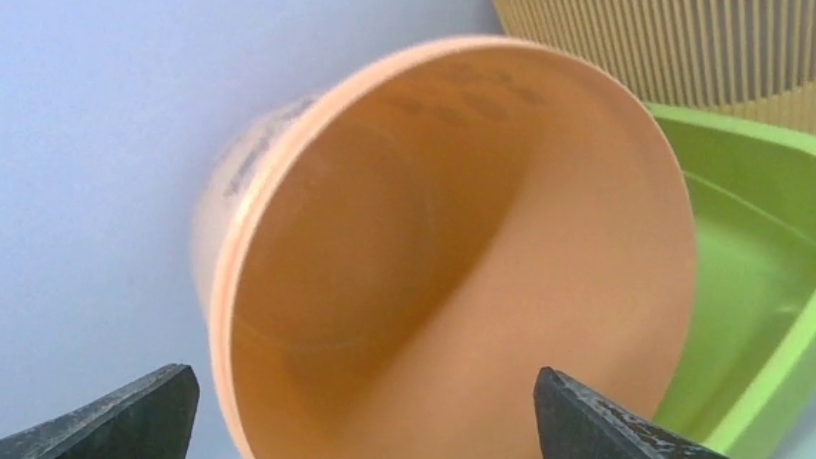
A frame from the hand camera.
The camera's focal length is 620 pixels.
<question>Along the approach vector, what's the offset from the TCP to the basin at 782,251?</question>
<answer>140 mm</answer>
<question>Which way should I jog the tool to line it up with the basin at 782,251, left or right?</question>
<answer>right</answer>
